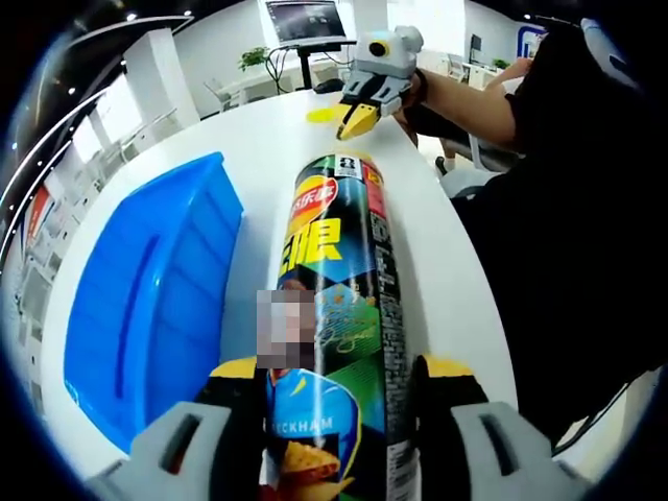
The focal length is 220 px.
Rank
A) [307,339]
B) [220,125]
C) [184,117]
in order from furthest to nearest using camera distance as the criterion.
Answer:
[184,117] > [220,125] > [307,339]

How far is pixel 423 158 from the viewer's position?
24.7cm

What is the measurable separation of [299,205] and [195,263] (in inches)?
3.15

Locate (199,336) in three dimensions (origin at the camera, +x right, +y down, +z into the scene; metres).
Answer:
(-0.091, 0.053, 0.113)

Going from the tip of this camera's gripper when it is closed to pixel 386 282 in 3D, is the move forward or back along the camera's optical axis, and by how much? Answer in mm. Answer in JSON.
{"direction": "back", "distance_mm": 32}

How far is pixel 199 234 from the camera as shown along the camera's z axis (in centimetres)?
13.0

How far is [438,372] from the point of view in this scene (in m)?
0.083

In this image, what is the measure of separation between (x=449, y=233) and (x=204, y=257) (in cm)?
19.6

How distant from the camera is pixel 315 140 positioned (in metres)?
0.298

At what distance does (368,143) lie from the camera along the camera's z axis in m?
0.277

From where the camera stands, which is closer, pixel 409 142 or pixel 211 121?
pixel 409 142

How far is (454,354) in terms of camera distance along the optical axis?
0.389 ft

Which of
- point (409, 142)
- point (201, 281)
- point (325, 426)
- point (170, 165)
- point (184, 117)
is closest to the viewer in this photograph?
point (325, 426)

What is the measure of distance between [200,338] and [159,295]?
4.7 centimetres

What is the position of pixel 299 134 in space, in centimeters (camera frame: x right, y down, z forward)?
(-7.0, -19.8, 32.2)

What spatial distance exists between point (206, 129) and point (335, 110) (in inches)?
19.35

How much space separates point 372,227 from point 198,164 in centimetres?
16.3

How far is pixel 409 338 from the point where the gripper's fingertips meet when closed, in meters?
0.047

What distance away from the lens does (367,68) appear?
220mm

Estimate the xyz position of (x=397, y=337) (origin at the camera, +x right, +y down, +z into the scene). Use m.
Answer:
(0.023, 0.034, 0.083)

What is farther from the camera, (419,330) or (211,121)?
(211,121)

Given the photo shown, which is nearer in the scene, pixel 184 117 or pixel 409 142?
pixel 409 142

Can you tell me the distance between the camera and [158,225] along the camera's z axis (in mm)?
199

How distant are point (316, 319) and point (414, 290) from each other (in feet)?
0.306

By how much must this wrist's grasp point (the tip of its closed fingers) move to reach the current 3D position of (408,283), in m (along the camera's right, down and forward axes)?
(0.051, -0.029, 0.029)

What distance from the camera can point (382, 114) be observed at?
0.227 meters

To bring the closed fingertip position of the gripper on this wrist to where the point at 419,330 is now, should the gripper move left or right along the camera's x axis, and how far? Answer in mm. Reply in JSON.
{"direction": "right", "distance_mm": 54}
